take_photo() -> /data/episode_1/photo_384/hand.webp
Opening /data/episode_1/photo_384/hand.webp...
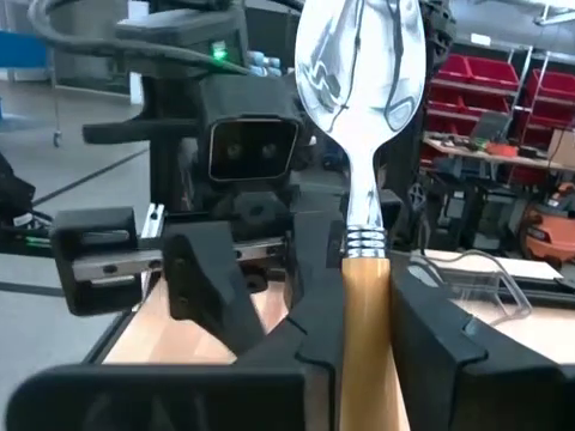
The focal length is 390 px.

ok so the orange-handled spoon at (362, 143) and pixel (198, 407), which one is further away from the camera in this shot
the orange-handled spoon at (362, 143)
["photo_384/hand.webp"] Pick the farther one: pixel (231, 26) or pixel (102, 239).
pixel (231, 26)
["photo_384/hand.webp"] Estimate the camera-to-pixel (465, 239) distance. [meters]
2.735m
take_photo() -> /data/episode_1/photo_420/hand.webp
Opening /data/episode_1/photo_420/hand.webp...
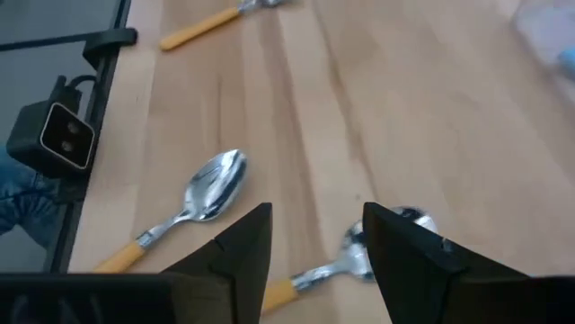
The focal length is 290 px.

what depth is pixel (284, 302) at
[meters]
0.180m
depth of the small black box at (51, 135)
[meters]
0.208m
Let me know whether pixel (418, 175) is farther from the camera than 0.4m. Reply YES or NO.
NO
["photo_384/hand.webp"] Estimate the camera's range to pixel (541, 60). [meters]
3.709m
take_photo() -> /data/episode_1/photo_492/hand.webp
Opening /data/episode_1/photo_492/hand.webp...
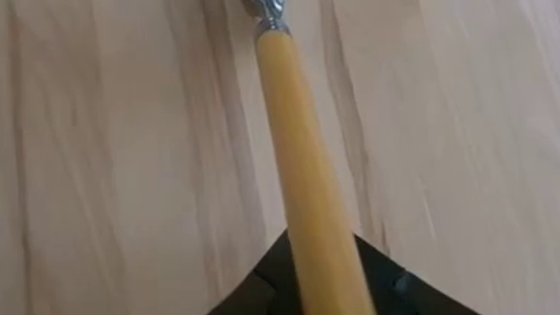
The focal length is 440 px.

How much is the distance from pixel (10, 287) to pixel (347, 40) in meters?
0.145m
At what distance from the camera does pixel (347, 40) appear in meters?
0.179m
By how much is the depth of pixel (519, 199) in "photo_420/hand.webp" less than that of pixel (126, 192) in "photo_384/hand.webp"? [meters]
3.010m
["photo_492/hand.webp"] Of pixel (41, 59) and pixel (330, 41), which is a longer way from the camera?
pixel (330, 41)
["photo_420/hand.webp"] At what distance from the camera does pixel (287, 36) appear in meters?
0.307m
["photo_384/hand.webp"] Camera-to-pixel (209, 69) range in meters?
0.201m
